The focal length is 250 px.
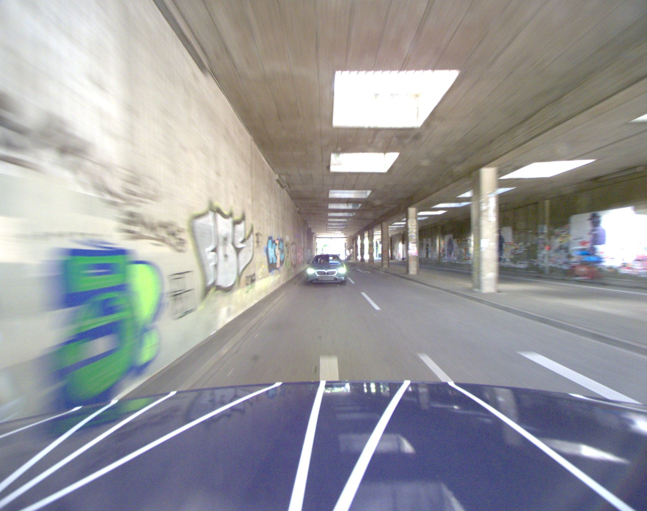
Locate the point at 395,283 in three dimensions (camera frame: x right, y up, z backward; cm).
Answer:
(371, -148, -1290)

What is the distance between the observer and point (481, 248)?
8024mm

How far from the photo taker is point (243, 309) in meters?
6.35

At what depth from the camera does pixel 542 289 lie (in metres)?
10.7

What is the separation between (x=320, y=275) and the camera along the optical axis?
36.7ft

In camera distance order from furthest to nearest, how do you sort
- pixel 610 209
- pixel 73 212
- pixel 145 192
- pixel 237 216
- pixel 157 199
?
pixel 610 209 → pixel 237 216 → pixel 157 199 → pixel 145 192 → pixel 73 212

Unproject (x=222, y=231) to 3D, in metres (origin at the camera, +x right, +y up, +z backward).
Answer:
(-2.10, 0.49, -5.15)

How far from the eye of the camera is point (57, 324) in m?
1.96

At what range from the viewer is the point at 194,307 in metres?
3.99

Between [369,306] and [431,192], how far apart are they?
7.16 meters

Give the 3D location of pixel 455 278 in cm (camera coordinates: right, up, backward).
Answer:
(788, -138, -1496)

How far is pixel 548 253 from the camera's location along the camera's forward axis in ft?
49.0

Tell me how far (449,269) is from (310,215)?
45.5 ft

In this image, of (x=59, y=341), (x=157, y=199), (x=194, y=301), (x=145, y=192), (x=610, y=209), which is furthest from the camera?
(x=610, y=209)

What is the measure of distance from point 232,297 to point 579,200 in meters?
17.7

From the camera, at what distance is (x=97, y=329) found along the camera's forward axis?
90.6 inches

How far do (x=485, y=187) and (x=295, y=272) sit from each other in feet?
38.2

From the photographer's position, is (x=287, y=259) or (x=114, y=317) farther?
(x=287, y=259)

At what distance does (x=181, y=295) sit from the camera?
364 cm

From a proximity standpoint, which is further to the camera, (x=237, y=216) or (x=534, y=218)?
(x=534, y=218)

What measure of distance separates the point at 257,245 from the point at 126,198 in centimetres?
504

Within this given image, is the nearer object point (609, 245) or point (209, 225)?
point (209, 225)

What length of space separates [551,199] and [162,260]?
63.6 feet
